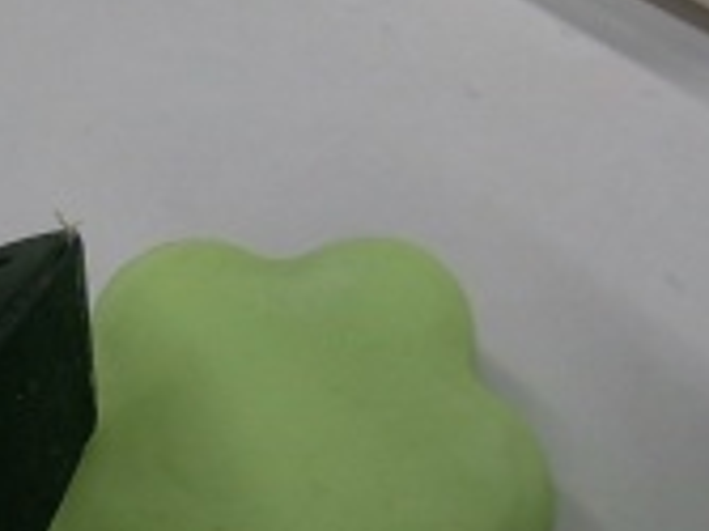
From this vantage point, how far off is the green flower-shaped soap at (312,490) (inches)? 4.0
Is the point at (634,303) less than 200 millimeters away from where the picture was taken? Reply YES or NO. YES
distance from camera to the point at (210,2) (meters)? 0.201
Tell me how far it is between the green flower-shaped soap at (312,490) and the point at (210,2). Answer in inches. 5.2
